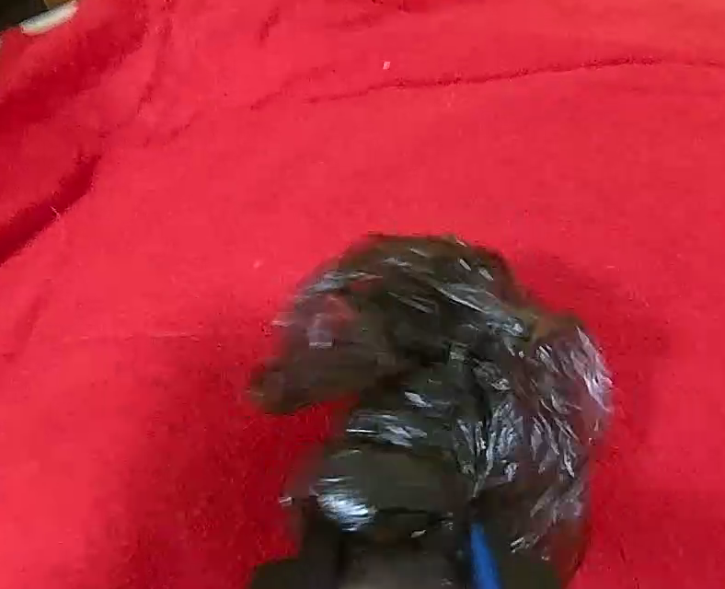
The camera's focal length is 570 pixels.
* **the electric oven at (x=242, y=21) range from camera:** Electric oven not visible
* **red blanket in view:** 1
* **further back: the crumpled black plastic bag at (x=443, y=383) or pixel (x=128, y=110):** Pixel (x=128, y=110)
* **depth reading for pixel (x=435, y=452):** 11.0 centimeters
